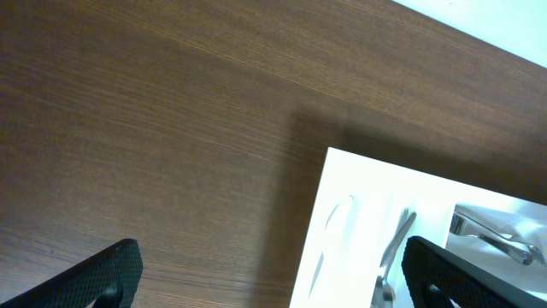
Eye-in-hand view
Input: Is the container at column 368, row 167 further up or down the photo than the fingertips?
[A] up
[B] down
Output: [A] up
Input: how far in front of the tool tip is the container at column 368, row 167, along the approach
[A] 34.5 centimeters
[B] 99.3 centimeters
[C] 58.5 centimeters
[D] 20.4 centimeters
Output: [D] 20.4 centimeters
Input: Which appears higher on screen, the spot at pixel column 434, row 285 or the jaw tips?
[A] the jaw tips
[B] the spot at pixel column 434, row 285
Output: [A] the jaw tips
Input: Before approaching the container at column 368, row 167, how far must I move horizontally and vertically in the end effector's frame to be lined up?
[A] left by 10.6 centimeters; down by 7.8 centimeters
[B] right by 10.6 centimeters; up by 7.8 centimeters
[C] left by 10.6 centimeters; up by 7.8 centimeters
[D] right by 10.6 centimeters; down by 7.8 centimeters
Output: [D] right by 10.6 centimeters; down by 7.8 centimeters
